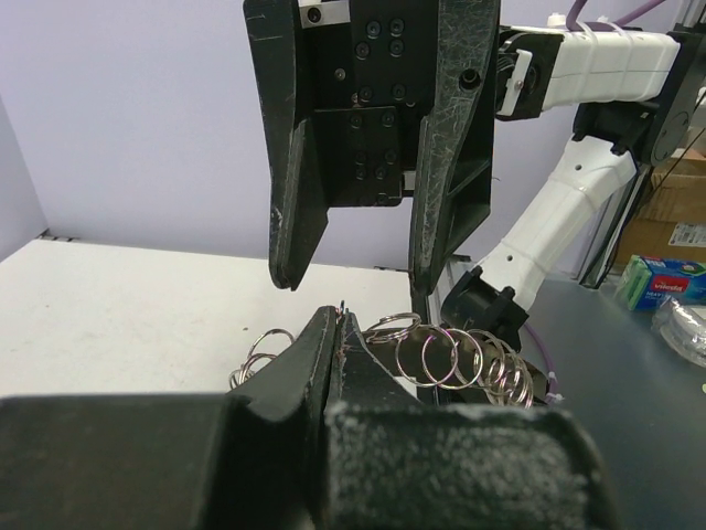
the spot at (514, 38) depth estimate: 28 centimeters
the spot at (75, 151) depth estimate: 77 centimeters
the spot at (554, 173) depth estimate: 47 centimeters
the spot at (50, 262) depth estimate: 74 centimeters
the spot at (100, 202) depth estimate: 82 centimeters
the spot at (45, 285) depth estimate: 69 centimeters
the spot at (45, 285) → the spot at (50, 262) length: 8 centimeters
